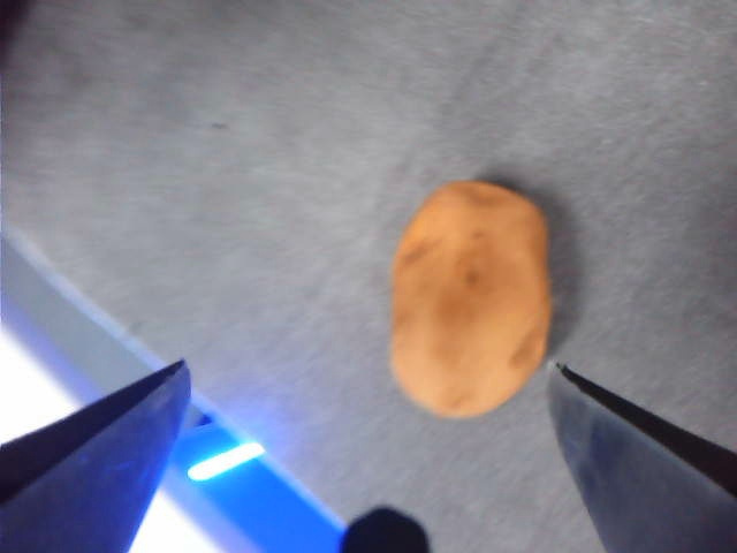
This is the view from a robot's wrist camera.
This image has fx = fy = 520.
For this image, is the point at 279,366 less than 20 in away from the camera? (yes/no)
Yes.
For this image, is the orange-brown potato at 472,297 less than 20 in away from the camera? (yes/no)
Yes.
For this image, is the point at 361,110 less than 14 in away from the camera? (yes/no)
Yes.
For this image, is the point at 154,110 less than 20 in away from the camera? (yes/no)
Yes.
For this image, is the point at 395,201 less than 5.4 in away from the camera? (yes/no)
No.
